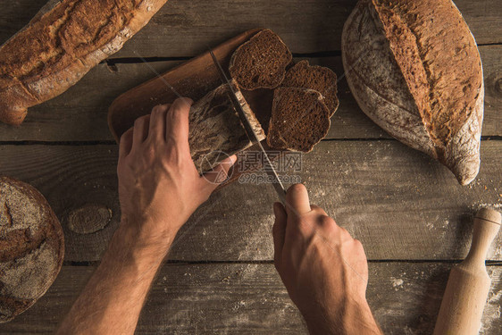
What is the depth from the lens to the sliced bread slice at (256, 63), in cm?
73.1
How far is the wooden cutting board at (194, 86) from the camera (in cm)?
74.5
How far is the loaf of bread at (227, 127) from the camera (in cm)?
69.9
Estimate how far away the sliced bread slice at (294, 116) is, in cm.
72.8
